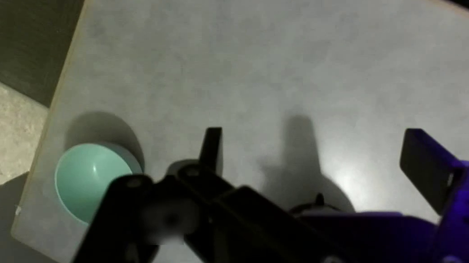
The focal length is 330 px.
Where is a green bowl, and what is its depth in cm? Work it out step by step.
Position in the image: (95, 163)
Edges: (61, 203), (119, 146)
Apparent size = √((119 - 61)² + (203 - 146)²) = 81 px
True size ≈ 14.6 cm
Distance = focal length × true size / apparent size = 330 × 14.6 / 81 = 59.5 cm
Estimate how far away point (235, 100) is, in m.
0.57
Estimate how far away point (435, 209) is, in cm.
13.2
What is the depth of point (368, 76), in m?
0.53
